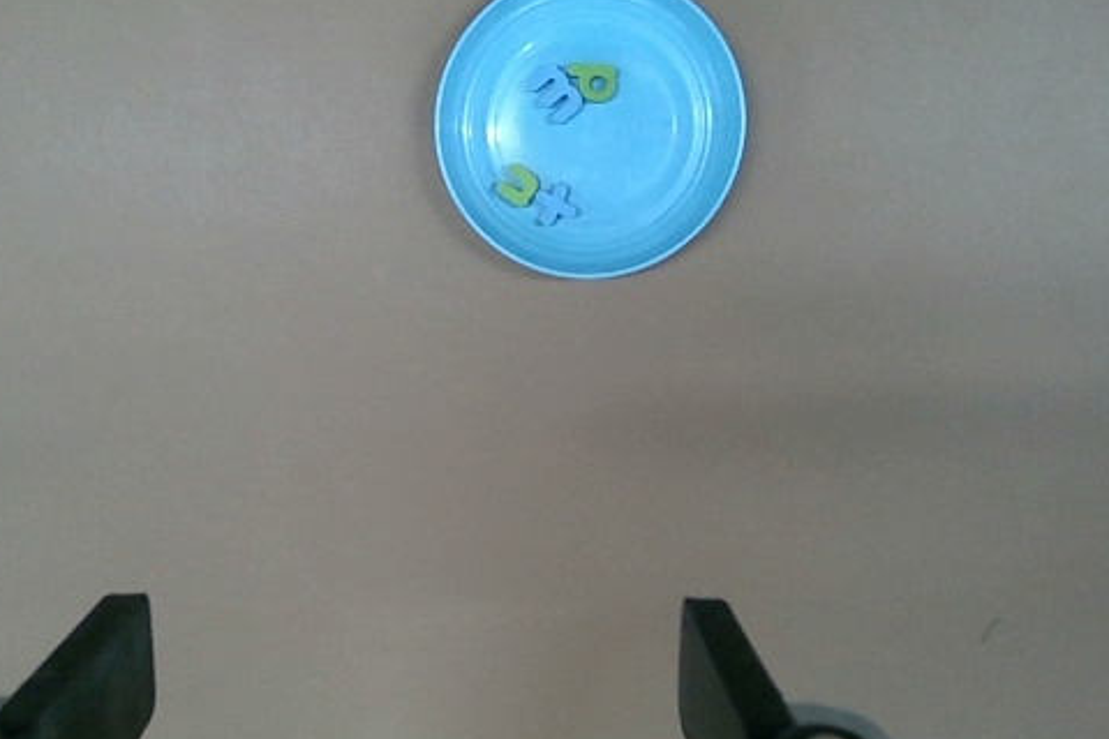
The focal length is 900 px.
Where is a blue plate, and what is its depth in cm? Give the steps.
Location: (590, 116)
Edge pixels: (437, 122), (745, 122)
Span in the image = 745 - 437 = 308 px
True span: about 19.8 cm
Depth = focal length * true span / span in the image = 900 * 19.8 / 308 = 57.9 cm
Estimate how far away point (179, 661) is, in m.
0.664
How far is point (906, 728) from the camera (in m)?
0.641
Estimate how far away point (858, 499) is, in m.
0.623
